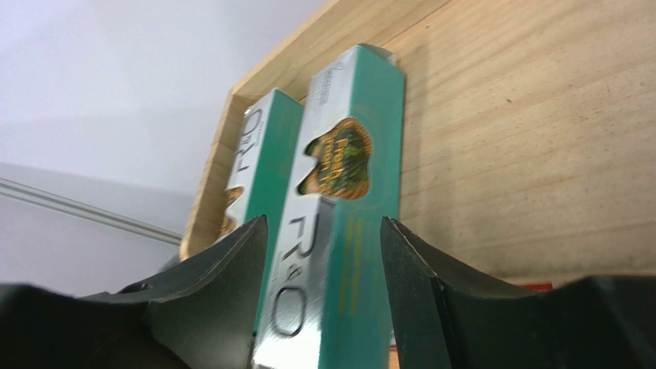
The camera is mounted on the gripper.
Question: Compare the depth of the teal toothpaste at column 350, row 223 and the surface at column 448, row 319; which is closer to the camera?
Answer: surface at column 448, row 319

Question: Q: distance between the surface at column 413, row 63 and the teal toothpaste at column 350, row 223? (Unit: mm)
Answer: 126

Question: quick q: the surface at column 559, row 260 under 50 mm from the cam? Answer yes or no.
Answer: No.

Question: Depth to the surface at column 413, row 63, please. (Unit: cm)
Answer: 22.4

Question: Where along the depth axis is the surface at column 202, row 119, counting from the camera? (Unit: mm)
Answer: 492

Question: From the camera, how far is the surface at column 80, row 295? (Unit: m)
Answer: 0.824

